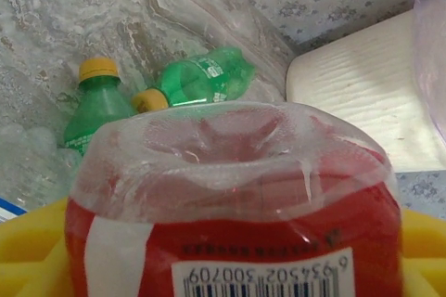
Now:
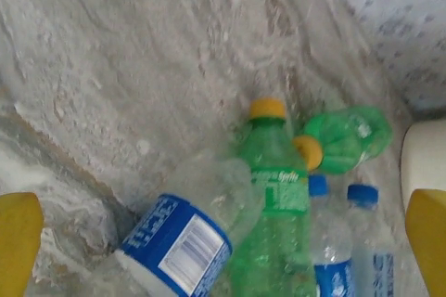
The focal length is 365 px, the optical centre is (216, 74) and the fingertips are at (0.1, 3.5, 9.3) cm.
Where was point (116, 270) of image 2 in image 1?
out of view
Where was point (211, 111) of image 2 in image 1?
[30, 85]
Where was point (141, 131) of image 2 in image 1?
out of view
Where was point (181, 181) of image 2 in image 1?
out of view
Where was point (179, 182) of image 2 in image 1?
out of view
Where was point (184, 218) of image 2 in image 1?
out of view
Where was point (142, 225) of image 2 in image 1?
out of view
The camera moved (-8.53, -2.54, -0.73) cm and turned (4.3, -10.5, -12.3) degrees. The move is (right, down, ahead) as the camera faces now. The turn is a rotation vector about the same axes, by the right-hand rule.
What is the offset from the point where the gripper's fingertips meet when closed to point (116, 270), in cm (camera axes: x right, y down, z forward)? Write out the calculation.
In image 1: out of view, so can't triangulate
Depth by eye ≈ 22.0 cm
Right of the camera = (x - centre x) · depth / focal length = (116 - 216) · 22.0 / 365 = -6.0 cm
Down from the camera = (y - centre y) · depth / focal length = (270 - 74) · 22.0 / 365 = 11.8 cm
Offset = (right, down, depth) - fingertips = (-6.0, 11.8, 22.0) - (0.1, 3.5, 9.3) = (-6.1, 8.3, 12.7) cm
Between the fingers? no
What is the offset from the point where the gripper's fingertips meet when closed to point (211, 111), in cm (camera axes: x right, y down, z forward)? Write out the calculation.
In image 1: (30, 85)
Lens distortion: small
Without the rotation = (30, 85) rotated by (-4.3, 10.5, 12.3) degrees = (106, 80)
Shift in x = 106 - 211 = -105 px
Pixels from centre = 106 - 216 = -110 px
Depth = (focal length · move right - pixels from centre · move ahead) / shift = (365 · (-8.53) - (-110) · (-0.73)) / (-105) = (-3113.45 - 80.3) / (-105) = -3193.75 / (-105) = 30.4 cm
Right of the camera = (x - centre x) · depth / focal length = (211 - 216) · 30.4 / 365 = -0.4 cm
Down from the camera = (y - centre y) · depth / focal length = (111 - 74) · 30.4 / 365 = 3.1 cm
Offset = (right, down, depth) - fingertips = (-0.4, 3.1, 30.4) - (0.1, 3.5, 9.3) = (-0.5, -0.4, 21.1) cm
Between the fingers? no
